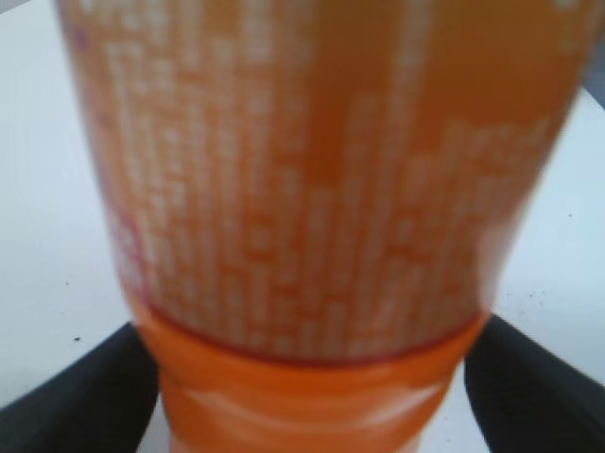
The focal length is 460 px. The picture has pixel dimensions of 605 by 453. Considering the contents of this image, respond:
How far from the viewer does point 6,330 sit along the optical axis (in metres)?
0.179

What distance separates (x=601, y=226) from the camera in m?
0.249

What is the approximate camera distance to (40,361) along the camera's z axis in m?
0.172

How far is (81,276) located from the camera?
20.7 centimetres

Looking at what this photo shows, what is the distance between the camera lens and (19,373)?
0.167m

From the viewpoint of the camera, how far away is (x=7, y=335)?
17.7 cm
